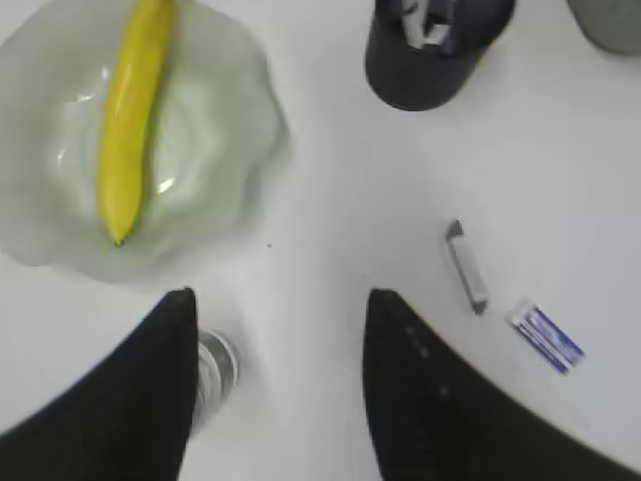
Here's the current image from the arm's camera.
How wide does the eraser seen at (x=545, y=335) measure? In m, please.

about 0.021 meters

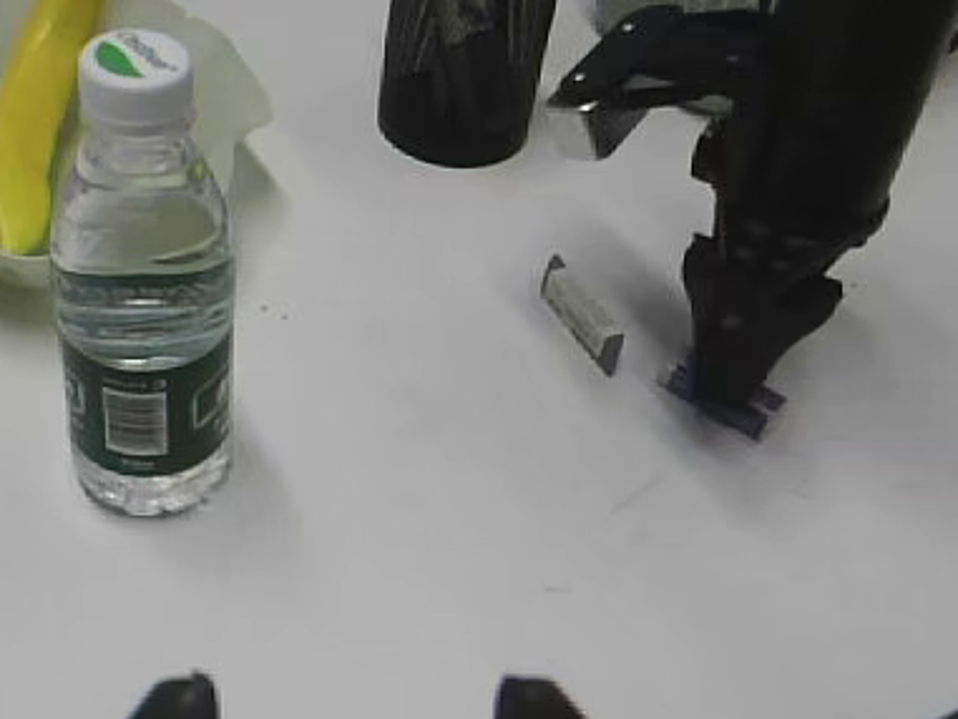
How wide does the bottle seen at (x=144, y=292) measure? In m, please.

about 0.056 meters

